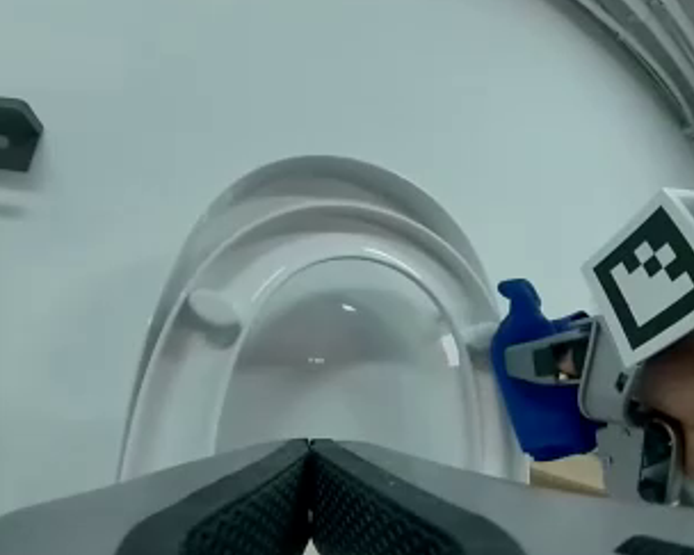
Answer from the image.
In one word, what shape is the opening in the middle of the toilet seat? Oval
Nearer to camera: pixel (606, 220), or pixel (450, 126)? Pixel (450, 126).
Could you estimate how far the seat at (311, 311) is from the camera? 36.1 cm.
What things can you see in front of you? I can see a white toilet with its seat, a blue object held by a metal gripper, a black-and-white marker, and a dark bracket-like piece.
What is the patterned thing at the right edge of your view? It is a black-and-white square fiducial marker.
